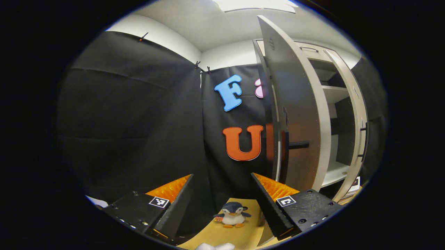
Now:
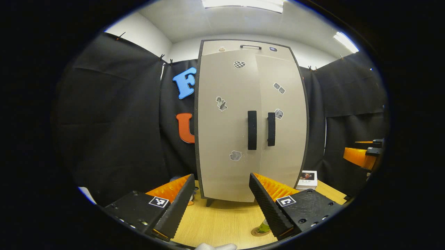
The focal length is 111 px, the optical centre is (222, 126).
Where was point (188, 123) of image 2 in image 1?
[237, 139]
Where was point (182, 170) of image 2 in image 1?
[228, 191]
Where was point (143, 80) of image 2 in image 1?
[182, 89]
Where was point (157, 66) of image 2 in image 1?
[195, 74]
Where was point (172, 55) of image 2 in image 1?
[207, 63]
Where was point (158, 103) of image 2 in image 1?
[201, 116]
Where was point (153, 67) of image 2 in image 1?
[190, 75]
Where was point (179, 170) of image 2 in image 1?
[225, 191]
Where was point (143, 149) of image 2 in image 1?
[184, 169]
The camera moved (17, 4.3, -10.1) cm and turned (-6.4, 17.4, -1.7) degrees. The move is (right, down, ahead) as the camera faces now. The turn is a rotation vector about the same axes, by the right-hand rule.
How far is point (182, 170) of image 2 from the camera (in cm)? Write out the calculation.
In image 1: (228, 191)
Lens distortion: too large to triangulate
Estimated depth ≈ 100.8 cm
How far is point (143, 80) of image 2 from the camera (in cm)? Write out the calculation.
In image 1: (182, 89)
Lens distortion: too large to triangulate
Estimated depth ≈ 69.8 cm
